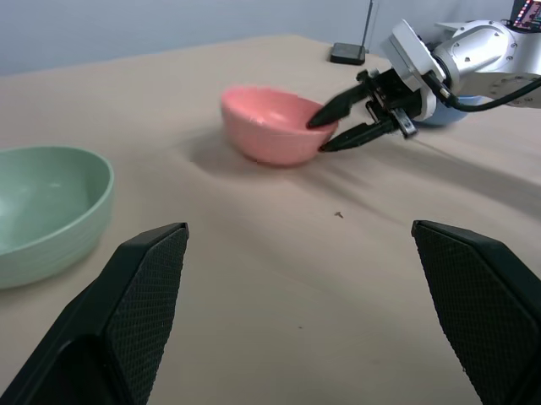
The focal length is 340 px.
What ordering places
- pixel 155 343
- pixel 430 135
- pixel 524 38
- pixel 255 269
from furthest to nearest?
pixel 430 135 > pixel 524 38 > pixel 255 269 > pixel 155 343

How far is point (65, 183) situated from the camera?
0.28m

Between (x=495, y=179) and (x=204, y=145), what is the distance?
33.4cm

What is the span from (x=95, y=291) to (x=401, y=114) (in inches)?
13.29

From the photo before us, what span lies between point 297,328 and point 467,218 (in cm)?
20.9

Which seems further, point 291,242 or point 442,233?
point 291,242

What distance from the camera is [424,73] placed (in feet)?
0.98

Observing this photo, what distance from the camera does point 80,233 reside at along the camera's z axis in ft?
0.67

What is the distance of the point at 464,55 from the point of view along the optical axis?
32.2cm

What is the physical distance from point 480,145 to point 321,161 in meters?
0.23

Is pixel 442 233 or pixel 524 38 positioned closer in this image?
pixel 442 233

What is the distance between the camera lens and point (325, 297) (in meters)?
0.23

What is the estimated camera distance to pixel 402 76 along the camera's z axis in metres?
0.31

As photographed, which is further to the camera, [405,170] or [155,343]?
[405,170]

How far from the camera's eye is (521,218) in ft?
1.03

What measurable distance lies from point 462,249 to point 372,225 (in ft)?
0.73

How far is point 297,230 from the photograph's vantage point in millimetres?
282

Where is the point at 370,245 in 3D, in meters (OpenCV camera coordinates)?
(0.082, 0.033, 0.273)

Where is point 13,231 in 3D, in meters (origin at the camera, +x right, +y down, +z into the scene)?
(-0.197, 0.021, 0.251)

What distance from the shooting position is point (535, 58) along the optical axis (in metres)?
0.31

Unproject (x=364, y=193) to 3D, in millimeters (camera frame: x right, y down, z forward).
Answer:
(94, -11, 333)

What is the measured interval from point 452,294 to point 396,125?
0.29 meters

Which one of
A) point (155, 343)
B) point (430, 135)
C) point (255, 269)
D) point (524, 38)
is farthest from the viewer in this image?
point (430, 135)
